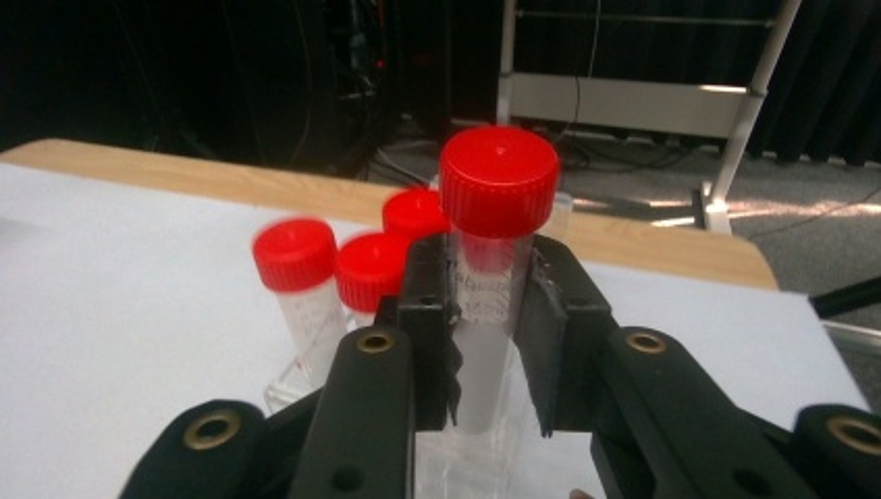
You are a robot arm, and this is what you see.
1. What's the distance to the red cap located at x=499, y=163 from the camera position? A rough figure will do. Reply in plain English.
Estimated at 6 centimetres.
2. Let me know whether the red cap located at x=499, y=163 exceeds 3.6 centimetres in width.
no
